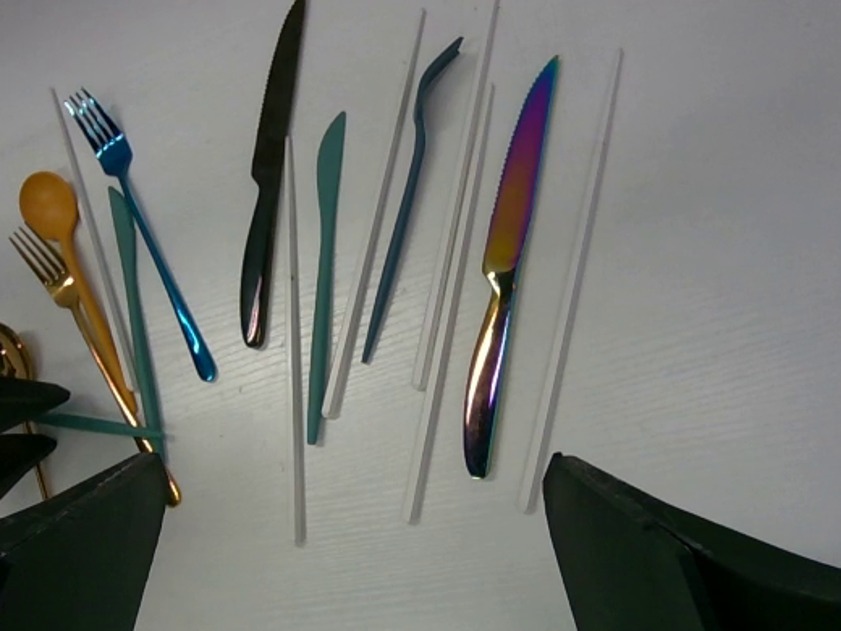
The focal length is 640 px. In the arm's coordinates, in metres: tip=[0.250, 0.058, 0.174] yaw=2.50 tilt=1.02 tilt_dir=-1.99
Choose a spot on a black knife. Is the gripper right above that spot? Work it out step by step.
Black knife: pixel (272, 156)
Where the gripper would land: (474, 464)
Gap right in the image ≈ -0.111 m
Gap up in the image ≈ 0.178 m
Image right, in the arm's axes = (cos(yaw), sin(yaw)) = (cos(2.50), sin(2.50)) = (-0.801, 0.598)
Image up, in the arm's axes = (-sin(yaw), cos(yaw)) = (-0.598, -0.801)
Move = gap right * image right + gap up * image up = -0.111 * (-0.801, 0.598) + 0.178 * (-0.598, -0.801) = (-0.018, -0.209) m
New position = tip + move = (0.250, 0.058) + (-0.018, -0.209) = (0.232, -0.151) m
Distance to move = sqrt((-0.018)^2 + (-0.209)^2) = 0.210 m
Lined up (within 0.02 m)? 0.210 >= 0.02, so no
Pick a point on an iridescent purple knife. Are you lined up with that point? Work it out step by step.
Iridescent purple knife: pixel (518, 173)
Where the gripper would land: (474, 464)
Gap right in the image ≈ 0.026 m
Gap up in the image ≈ 0.144 m
Image right, in the arm's axes = (cos(yaw), sin(yaw)) = (cos(2.50), sin(2.50)) = (-0.801, 0.598)
Image up, in the arm's axes = (-sin(yaw), cos(yaw)) = (-0.598, -0.801)
Move = gap right * image right + gap up * image up = 0.026 * (-0.801, 0.598) + 0.144 * (-0.598, -0.801) = (-0.107, -0.100) m
New position = tip + move = (0.250, 0.058) + (-0.107, -0.100) = (0.143, -0.042) m
Distance to move = sqrt((-0.107)^2 + (-0.100)^2) = 0.146 m
Lined up (within 0.02 m)? 0.146 >= 0.02, so no
